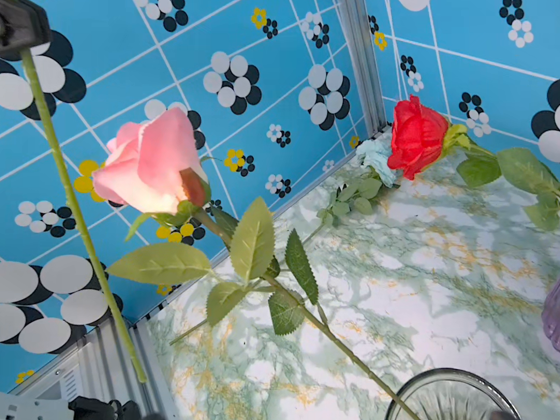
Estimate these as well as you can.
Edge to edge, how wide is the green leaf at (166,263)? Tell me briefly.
The physical width of the green leaf at (166,263) comes out to 2.6 centimeters.
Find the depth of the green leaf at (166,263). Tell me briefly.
In camera coordinates, the green leaf at (166,263) has a depth of 22.4 centimeters.
